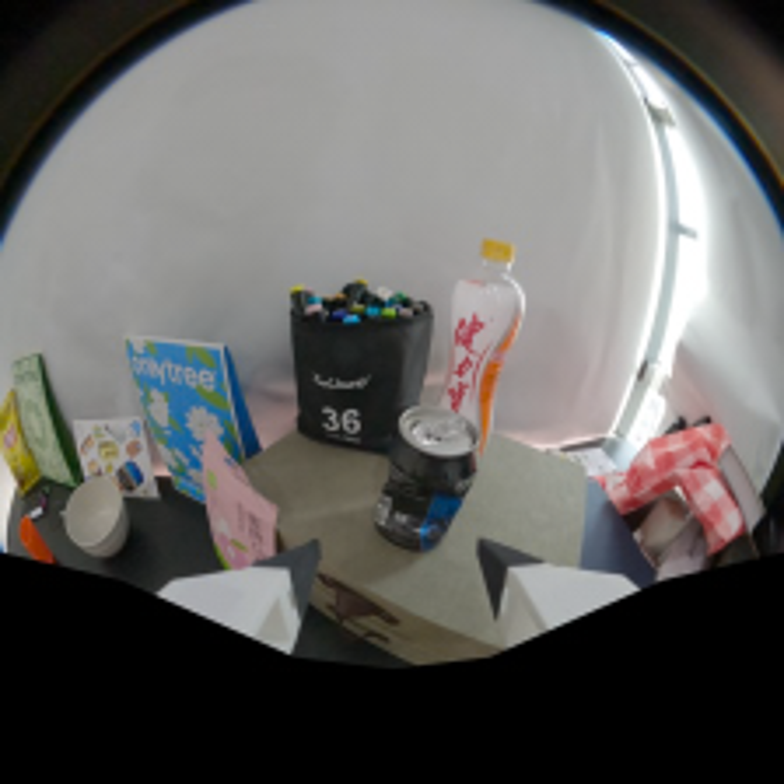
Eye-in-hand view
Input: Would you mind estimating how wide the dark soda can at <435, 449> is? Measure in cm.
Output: Roughly 5.3 centimetres
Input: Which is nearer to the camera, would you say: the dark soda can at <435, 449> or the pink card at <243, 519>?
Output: The dark soda can
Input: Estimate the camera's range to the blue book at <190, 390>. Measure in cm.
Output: Roughly 29.4 centimetres
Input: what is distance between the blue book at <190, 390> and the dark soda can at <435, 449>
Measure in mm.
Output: Roughly 281 millimetres
